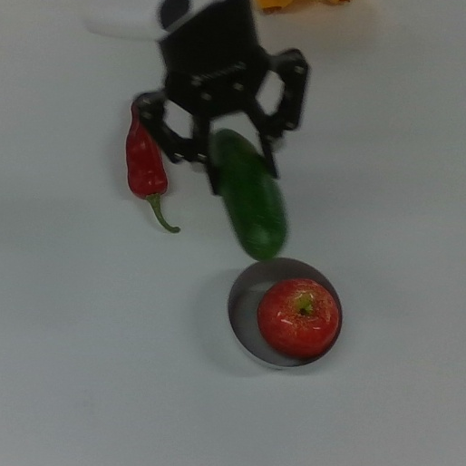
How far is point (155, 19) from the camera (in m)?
0.510
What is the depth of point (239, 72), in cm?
61.1
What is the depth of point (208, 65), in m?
0.577
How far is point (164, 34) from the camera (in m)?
0.577
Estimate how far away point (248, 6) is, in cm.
57.6
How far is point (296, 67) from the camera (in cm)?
61.0
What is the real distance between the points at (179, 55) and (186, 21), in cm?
2.9
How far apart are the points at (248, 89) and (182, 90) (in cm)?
5.1
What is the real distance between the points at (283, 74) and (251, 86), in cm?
2.7
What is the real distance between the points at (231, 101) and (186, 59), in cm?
6.5
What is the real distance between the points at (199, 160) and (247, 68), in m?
0.086
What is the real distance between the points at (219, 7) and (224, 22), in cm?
1.0
